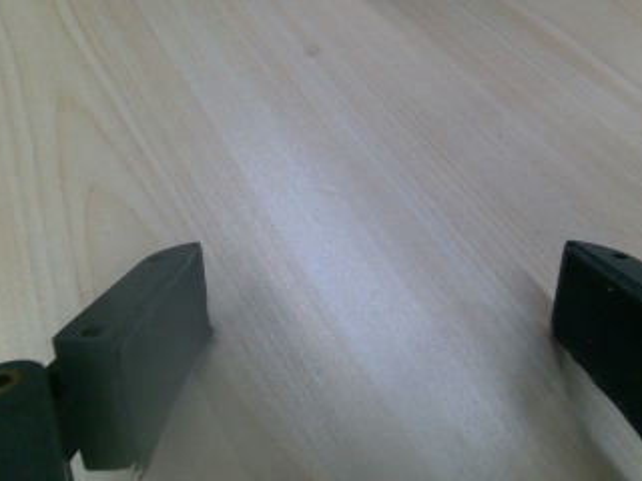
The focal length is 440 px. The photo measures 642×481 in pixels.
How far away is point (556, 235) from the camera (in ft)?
0.36

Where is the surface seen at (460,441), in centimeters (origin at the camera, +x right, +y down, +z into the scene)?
(2.9, 4.1, 8.8)

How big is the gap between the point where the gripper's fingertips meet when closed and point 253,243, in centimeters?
3.2

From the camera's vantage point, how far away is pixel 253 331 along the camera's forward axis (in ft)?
0.34

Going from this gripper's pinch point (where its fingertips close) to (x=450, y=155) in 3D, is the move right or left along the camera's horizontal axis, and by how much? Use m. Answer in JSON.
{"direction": "right", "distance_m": 0.023}

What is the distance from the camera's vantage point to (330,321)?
10.2cm

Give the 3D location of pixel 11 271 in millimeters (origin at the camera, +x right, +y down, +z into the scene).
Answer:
(-79, 8, 114)

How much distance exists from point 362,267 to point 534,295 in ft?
0.14

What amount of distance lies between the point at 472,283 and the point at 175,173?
0.283ft

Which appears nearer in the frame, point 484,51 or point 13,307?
point 13,307

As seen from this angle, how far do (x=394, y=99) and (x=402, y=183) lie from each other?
0.107 ft

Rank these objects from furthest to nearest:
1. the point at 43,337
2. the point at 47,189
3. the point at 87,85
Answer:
1. the point at 87,85
2. the point at 47,189
3. the point at 43,337

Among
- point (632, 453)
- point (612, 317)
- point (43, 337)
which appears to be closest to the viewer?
point (612, 317)

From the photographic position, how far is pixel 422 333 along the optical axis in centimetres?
9.9

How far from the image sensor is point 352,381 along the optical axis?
95 millimetres

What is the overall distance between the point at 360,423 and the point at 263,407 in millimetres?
21

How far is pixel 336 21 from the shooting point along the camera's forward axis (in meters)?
0.16

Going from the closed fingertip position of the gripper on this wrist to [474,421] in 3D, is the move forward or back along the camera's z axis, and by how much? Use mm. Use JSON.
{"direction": "back", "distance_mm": 22}

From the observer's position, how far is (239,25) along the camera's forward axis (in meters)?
0.16

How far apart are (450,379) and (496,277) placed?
2.8 cm

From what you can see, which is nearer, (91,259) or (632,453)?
(632,453)

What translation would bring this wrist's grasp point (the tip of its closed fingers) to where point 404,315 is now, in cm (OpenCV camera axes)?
(0.5, 1.1, -1.0)

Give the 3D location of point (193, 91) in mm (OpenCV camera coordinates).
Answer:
(-41, -48, 142)

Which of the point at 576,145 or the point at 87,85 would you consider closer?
the point at 576,145

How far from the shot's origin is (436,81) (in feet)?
0.46

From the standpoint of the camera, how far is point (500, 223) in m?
0.11

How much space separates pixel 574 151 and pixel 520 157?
1.6 cm
